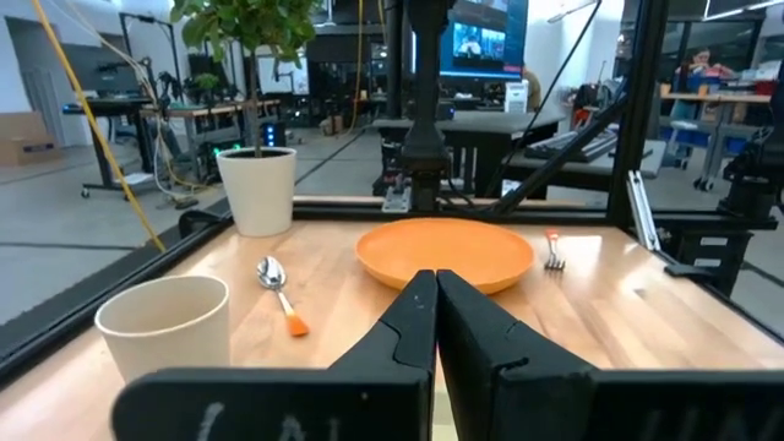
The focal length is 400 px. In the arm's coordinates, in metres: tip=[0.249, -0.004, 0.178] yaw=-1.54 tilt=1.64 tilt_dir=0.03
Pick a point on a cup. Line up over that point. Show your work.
Cup: pixel (178, 310)
Where the gripper would land: below the picture
Error right in the picture ≈ -0.184 m
Error up in the picture ≈ 0.179 m
Picture right, in the arm's axes = (cos(yaw), sin(yaw)) = (cos(-1.54), sin(-1.54)) = (0.031, -1.000)
Picture up, in the arm's axes = (-sin(yaw), cos(yaw)) = (1.000, 0.031)
Move = error right × picture right + error up × picture up = -0.184 × (0.031, -1.000) + 0.179 × (1.000, 0.031) = (0.173, 0.190) m
New position = tip + move = (0.249, -0.004) + (0.173, 0.190) = (0.422, 0.186) m
Length of the move = √(0.173² + 0.190²) = 0.257 m
Lined up already (within 0.02 m)? 0.257 ≥ 0.02, so no
